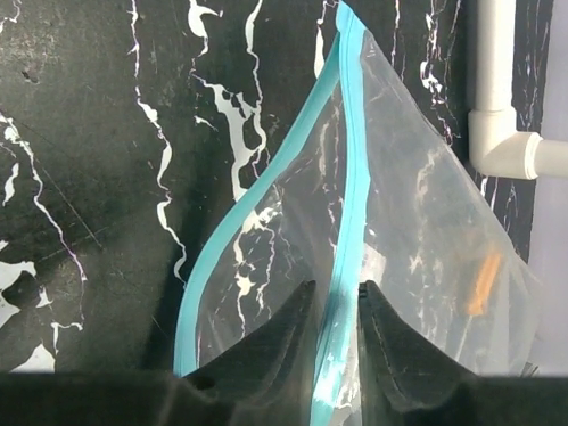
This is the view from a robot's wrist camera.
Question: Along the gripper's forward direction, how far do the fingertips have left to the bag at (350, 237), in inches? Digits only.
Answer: 0.4

